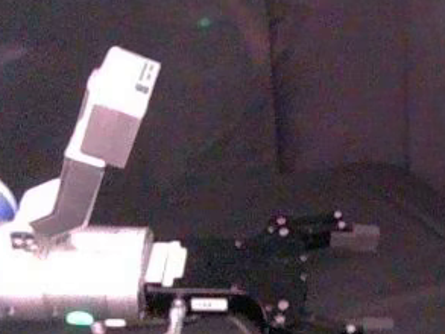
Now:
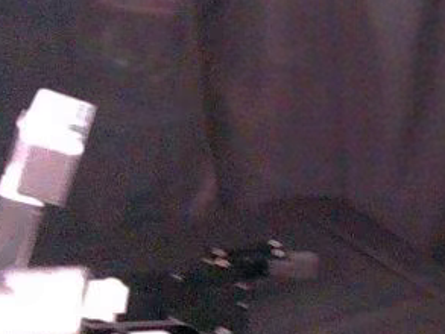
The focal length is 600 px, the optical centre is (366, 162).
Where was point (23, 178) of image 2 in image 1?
[87, 138]
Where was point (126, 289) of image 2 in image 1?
[186, 254]
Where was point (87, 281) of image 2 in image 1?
[150, 243]
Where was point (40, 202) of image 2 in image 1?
[101, 163]
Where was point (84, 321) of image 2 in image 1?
[144, 284]
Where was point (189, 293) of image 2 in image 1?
[250, 262]
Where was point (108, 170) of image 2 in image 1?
[174, 129]
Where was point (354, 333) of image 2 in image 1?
[412, 308]
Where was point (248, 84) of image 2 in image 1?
[314, 47]
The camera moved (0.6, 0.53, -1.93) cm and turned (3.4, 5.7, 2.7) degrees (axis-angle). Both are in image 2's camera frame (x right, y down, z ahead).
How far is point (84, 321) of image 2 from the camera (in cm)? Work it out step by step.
In image 1: (144, 284)
Lens distortion: small
Without the rotation = (144, 284) rotated by (-3.4, -5.7, -2.7) degrees = (77, 340)
Disparity in y = 340 − 321 = 19 px
Pixels from centre = 340 − 162 = 178 px
Depth = (focal length × move down − pixels from centre × move ahead) / disparity = (600 × 0.53 − 178 × (-1.93)) / 19 = (318 − (-343.54)) / 19 = 661.54 / 19 = 34.8 cm
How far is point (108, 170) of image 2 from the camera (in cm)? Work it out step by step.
In image 1: (174, 129)
Lens distortion: small
Without the rotation = (174, 129) rotated by (-3.4, -5.7, -2.7) degrees = (105, 175)
Disparity in y = 175 − 170 = 5 px, too small to triangulate
Depth by eye ≈ 77.2 cm
